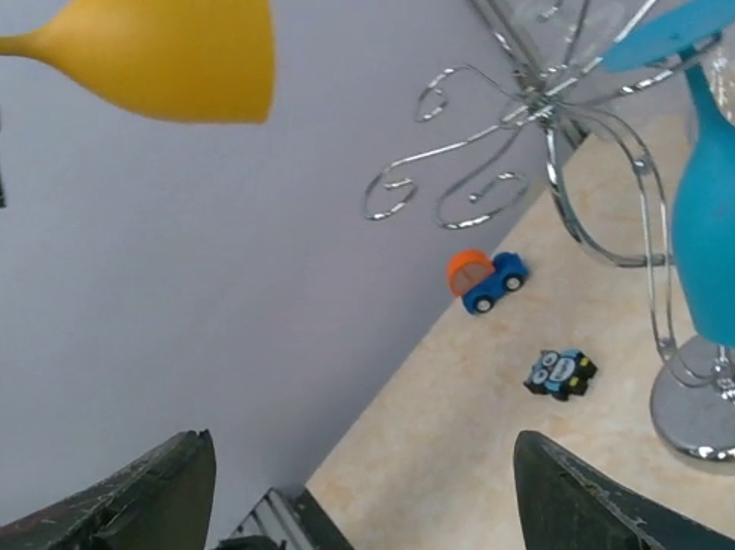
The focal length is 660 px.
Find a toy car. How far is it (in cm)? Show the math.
Pixel: (486, 278)
Endpoints: (454, 296), (512, 253)
Size in pixels = √((512 - 454)² + (296 - 253)²) = 72 px
Real size ≈ 9.7 cm
Depth = focal length · real size / size in pixels = 660 · 9.7 / 72 = 88.9 cm
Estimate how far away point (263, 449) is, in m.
0.96
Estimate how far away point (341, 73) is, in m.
0.87
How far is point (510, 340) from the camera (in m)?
0.81
